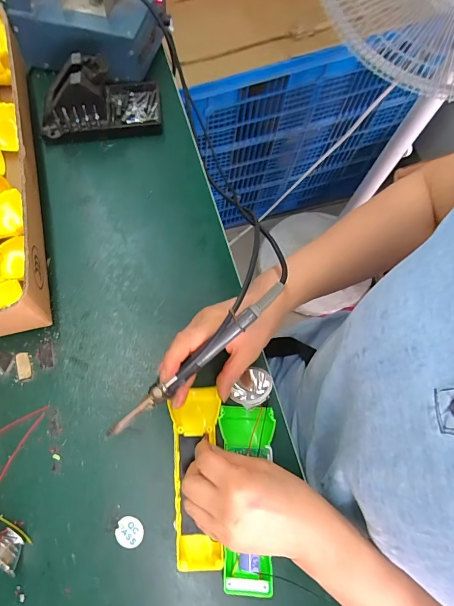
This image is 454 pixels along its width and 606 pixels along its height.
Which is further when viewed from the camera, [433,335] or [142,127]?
[142,127]

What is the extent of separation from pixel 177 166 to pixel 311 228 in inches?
35.58

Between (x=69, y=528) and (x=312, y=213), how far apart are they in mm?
1239

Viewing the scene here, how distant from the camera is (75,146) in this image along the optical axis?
1.502 feet

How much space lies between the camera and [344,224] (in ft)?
1.251

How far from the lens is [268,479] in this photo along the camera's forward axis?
0.252 meters

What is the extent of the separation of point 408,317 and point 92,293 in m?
0.304

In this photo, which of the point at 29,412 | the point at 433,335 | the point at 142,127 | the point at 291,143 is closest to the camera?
the point at 433,335

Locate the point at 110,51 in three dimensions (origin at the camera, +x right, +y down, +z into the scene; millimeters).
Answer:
(-159, -318, 460)

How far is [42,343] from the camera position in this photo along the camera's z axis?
350 mm

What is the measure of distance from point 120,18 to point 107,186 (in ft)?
0.661

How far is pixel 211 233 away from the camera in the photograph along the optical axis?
42.9cm

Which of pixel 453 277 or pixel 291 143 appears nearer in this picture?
pixel 453 277

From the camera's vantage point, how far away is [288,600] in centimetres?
29.8

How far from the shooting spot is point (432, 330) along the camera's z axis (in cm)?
22.5

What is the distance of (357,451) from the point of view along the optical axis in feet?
0.795

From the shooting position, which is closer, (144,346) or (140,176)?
(144,346)

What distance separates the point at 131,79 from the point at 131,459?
1.626 feet

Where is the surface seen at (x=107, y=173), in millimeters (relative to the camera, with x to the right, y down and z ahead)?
(-164, -165, 447)

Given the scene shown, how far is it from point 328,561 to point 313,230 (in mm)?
1152

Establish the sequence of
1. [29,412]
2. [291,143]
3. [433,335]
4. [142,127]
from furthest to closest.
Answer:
[291,143], [142,127], [29,412], [433,335]

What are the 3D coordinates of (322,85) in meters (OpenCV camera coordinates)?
(0.194, -0.487, 0.923)

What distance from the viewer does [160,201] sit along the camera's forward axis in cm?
44.5
